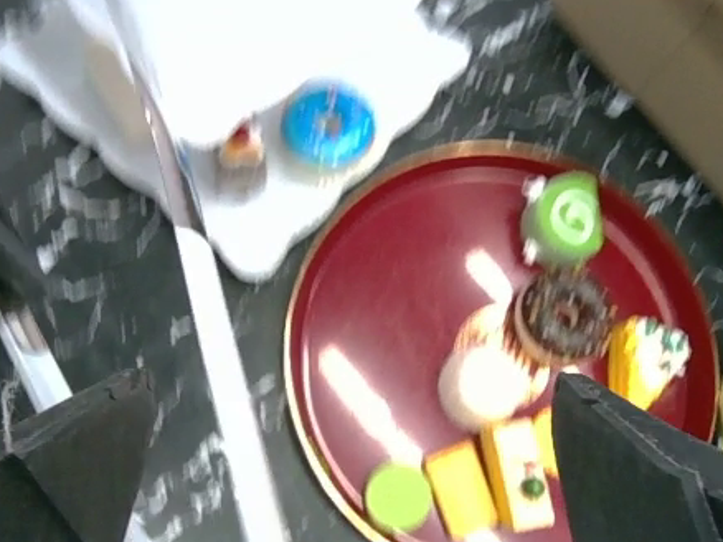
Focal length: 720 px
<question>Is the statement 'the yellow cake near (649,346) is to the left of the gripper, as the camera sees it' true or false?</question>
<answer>false</answer>
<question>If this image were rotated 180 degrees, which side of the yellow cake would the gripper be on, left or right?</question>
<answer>right</answer>
